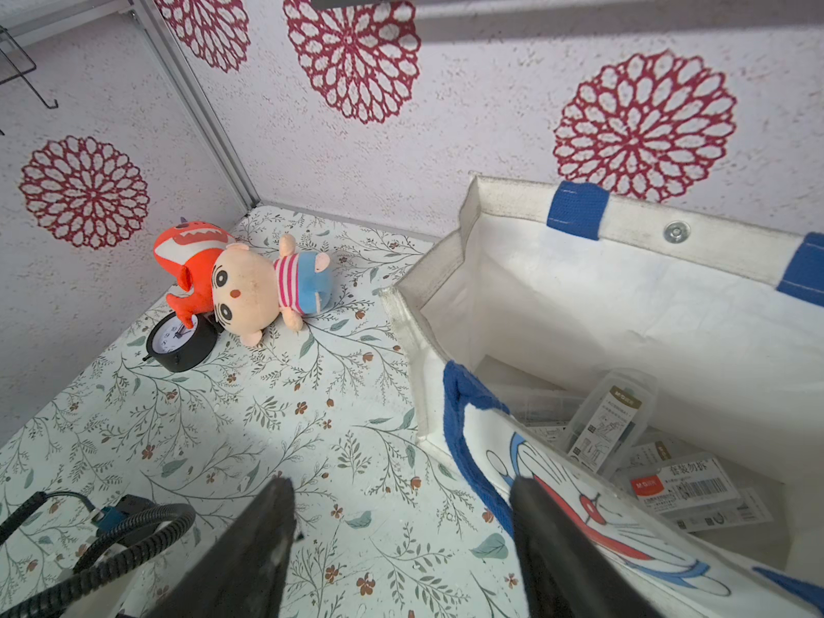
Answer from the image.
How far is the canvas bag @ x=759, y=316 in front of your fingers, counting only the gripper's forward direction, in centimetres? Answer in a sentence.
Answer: To be level with the canvas bag @ x=759, y=316, the gripper must still advance 13.2 centimetres.
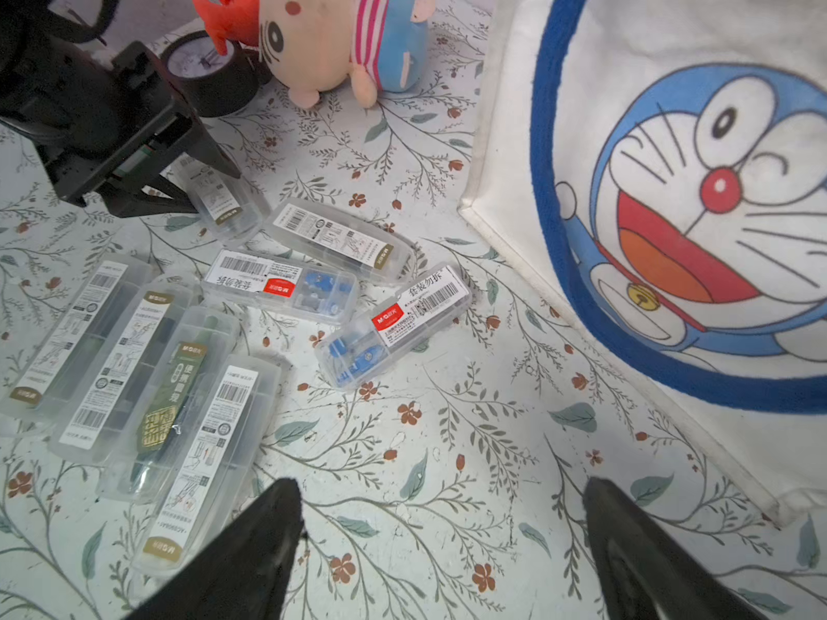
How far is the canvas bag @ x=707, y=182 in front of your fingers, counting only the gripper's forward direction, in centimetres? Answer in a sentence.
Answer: To be level with the canvas bag @ x=707, y=182, the gripper must still advance 8.9 centimetres.
